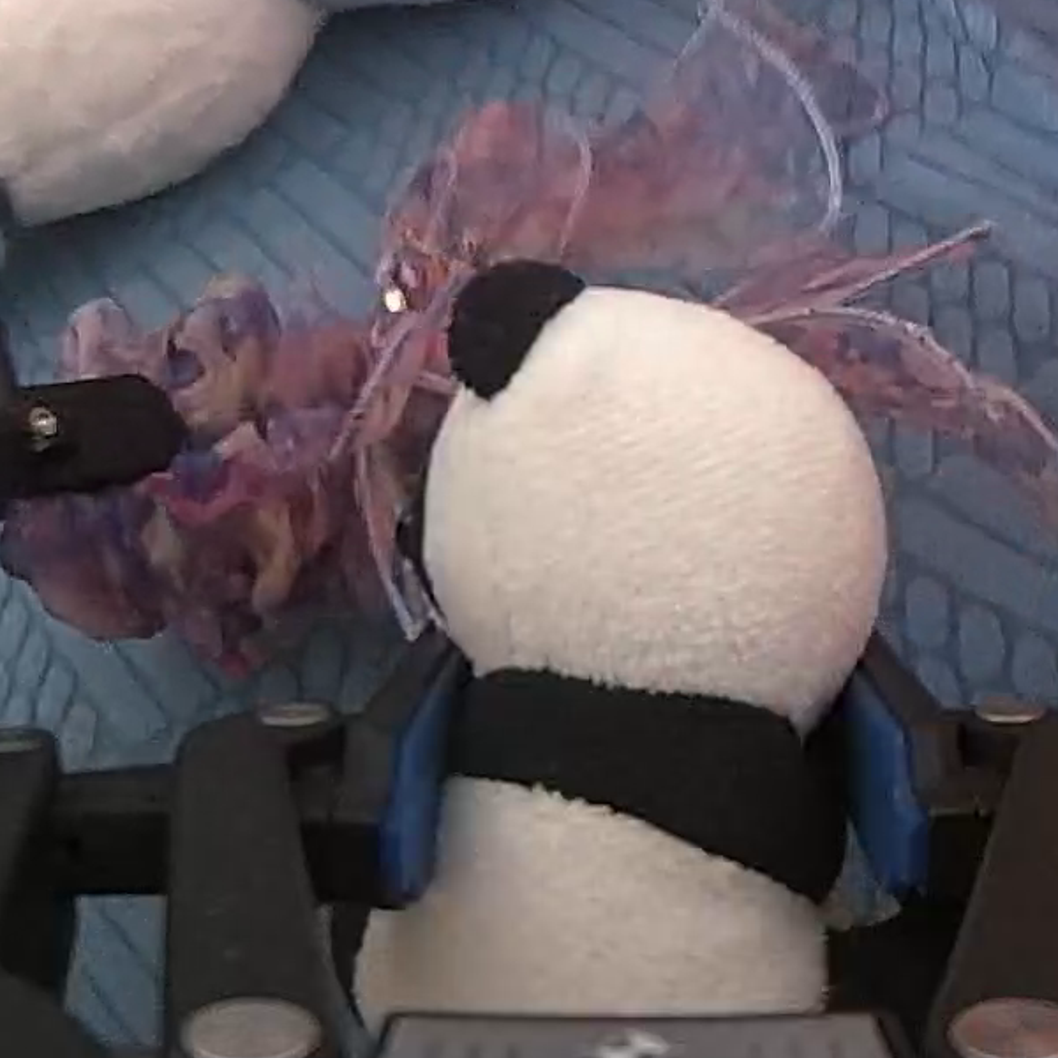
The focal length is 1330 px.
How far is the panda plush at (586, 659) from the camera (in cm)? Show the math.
Actual span ≈ 3.6 cm
Opposite edges: (449, 641), (838, 694)
Apparent span = √((838 − 449)² + (694 − 641)²) = 393 px
Depth = focal length × actual span ÷ apparent span = 1330 × 3.6 ÷ 393 = 12.2 cm
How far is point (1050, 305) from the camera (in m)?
0.24
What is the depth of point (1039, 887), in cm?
7.2
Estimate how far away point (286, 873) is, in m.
0.07
